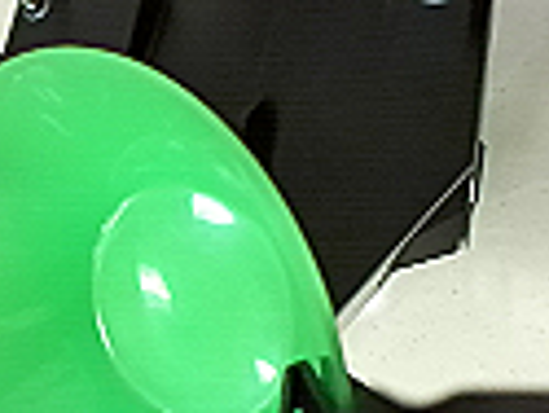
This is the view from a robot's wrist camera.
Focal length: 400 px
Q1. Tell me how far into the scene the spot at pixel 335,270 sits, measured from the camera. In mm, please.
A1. Approximately 373 mm.

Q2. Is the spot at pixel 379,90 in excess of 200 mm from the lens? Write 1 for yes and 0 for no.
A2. 1

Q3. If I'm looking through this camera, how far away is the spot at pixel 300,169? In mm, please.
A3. Roughly 406 mm from the viewpoint.

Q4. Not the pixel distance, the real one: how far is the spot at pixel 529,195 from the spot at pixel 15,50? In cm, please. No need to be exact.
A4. Just about 79 cm.

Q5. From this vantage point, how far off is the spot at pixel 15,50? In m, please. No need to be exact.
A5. Looks like 0.55 m.

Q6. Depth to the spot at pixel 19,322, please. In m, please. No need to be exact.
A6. It's about 0.17 m away.

